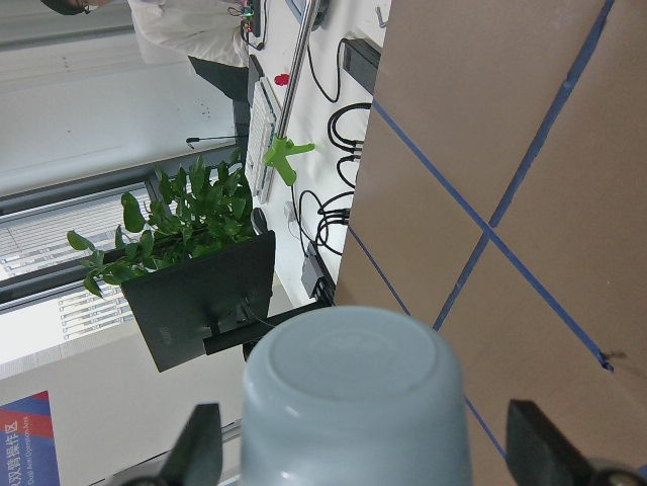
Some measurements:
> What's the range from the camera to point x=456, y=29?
437 mm
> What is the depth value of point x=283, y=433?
116 mm
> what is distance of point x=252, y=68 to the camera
1204 mm
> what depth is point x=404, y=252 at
651 mm
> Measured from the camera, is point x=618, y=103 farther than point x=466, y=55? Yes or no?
no
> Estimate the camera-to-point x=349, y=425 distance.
112 mm
